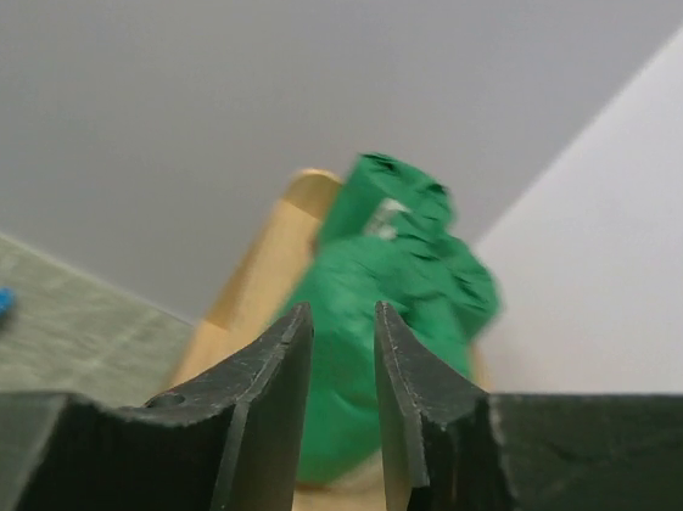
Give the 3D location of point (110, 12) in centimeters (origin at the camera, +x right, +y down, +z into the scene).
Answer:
(-30.0, -31.6, 62.5)

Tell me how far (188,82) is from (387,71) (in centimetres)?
27.7

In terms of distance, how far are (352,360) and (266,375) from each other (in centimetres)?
11.6

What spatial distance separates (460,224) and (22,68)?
2.185 ft

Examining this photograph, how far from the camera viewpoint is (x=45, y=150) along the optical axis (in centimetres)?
73.5

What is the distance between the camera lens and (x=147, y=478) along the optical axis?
0.153 feet

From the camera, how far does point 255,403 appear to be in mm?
75

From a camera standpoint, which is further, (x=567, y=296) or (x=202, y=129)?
(x=202, y=129)

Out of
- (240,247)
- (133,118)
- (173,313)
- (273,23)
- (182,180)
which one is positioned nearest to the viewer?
(273,23)

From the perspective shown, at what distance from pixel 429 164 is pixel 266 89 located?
10.11 inches

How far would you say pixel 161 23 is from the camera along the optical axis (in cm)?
62.8

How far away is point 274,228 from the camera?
0.47 m

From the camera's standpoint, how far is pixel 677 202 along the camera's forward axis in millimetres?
457

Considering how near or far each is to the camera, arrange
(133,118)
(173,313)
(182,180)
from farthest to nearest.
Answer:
(173,313), (182,180), (133,118)

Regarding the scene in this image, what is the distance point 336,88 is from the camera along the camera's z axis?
0.66m

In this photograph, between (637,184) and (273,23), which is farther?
(273,23)

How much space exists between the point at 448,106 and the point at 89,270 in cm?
66.6

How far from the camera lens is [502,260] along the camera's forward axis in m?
0.67

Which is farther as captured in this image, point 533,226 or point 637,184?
point 533,226

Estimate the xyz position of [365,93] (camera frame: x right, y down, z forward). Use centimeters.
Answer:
(3.4, -22.4, 65.7)

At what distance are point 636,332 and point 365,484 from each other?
0.992 feet

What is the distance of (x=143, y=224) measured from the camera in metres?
0.80

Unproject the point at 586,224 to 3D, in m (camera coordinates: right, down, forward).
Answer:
(0.290, -0.037, 0.554)
